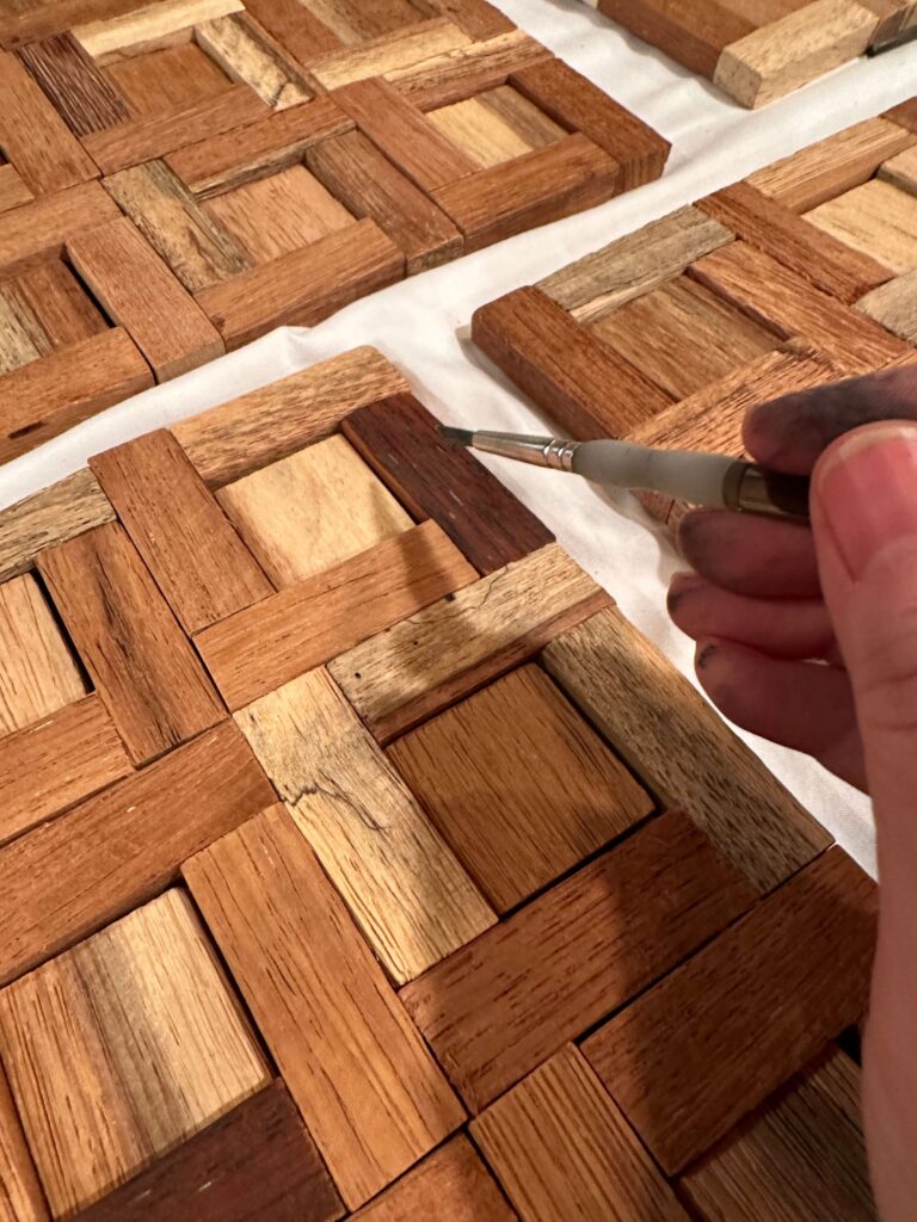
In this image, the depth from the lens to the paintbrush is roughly twenty-eight centimetres.
